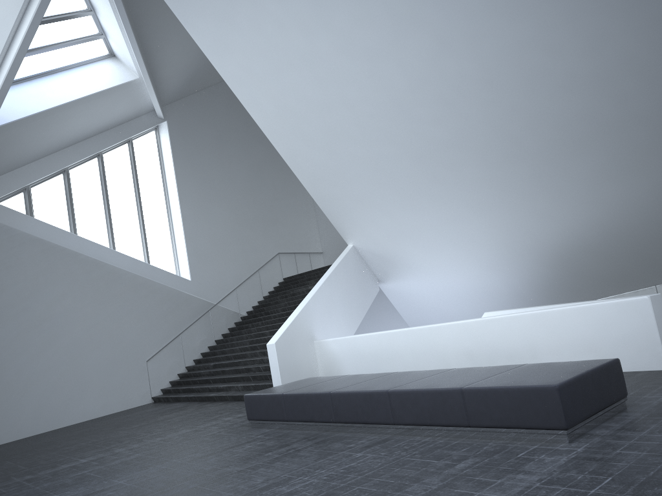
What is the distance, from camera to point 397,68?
10.4m

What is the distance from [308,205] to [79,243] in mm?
12314

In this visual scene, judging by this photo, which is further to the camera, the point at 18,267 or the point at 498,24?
the point at 18,267

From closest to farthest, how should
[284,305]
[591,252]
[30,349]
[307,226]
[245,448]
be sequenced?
[245,448] → [591,252] → [30,349] → [284,305] → [307,226]

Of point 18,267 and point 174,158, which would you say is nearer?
point 18,267

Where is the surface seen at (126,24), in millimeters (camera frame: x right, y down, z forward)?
(-5067, -5547, 14197)

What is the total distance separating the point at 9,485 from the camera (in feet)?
28.0

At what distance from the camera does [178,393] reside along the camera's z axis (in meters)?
17.2

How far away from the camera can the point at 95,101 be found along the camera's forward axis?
16.4m

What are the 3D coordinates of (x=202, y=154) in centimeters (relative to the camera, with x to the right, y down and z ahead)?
(-491, -355, 2182)

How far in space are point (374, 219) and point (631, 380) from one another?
886cm

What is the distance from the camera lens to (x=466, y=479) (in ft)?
16.5

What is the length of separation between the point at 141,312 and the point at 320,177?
7.35 meters

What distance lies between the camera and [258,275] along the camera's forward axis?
75.7 ft

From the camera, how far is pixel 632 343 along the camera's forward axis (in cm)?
862

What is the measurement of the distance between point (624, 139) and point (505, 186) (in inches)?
111

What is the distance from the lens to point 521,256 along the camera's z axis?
1389cm

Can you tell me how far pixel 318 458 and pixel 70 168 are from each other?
46.9 feet

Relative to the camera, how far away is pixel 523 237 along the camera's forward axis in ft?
43.1

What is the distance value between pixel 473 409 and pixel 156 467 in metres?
4.47

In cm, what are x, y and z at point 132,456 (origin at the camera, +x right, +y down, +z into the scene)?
(-315, 331, 910)

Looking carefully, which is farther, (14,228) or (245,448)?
(14,228)

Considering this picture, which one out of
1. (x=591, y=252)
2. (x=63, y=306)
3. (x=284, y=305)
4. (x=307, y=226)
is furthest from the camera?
(x=307, y=226)
